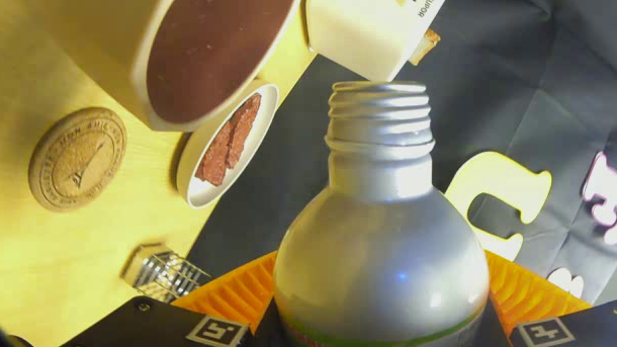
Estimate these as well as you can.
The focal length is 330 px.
Query: does the small white dish @ column 229, row 146 exceed 7 inches in distance from the camera
Result: Yes
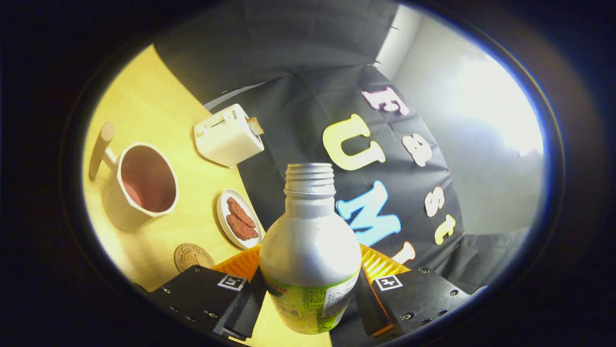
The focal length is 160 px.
Query: does the white toaster @ column 227, row 135 exceed 6 inches in distance from the camera
Result: Yes
